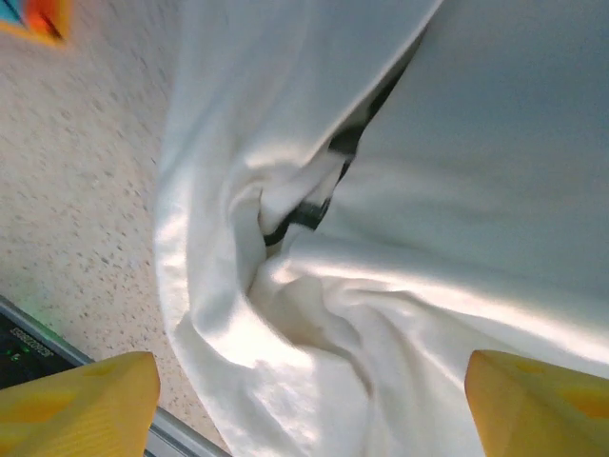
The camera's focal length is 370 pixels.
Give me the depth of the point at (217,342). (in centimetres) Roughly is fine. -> 20
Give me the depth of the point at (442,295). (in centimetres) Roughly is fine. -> 15
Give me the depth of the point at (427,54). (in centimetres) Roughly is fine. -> 13
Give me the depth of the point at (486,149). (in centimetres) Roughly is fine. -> 13
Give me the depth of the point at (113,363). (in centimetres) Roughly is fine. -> 8
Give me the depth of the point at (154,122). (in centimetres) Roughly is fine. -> 19
